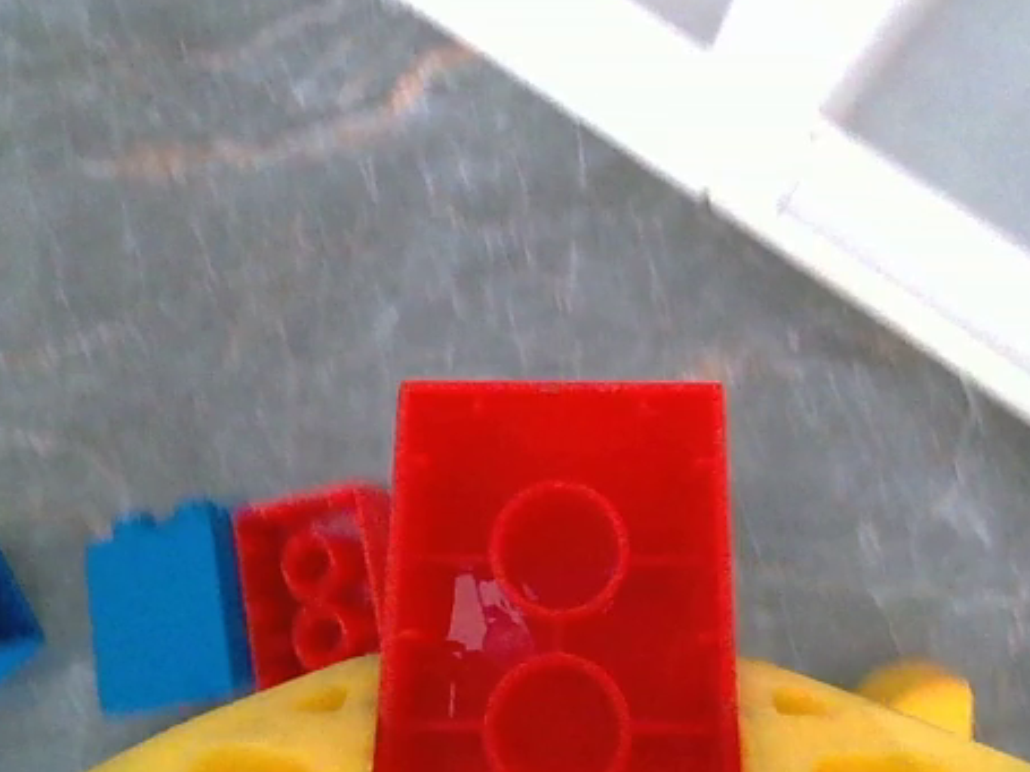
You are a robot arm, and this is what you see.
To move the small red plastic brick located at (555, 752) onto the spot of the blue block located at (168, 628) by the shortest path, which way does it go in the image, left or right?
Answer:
Left.
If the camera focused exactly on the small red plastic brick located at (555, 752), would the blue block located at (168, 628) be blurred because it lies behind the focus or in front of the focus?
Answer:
Behind the focus.
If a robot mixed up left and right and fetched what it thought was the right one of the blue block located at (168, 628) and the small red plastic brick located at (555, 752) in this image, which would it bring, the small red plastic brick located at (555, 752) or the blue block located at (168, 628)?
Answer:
The blue block.
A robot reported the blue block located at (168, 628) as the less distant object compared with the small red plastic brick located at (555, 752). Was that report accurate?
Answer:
No.
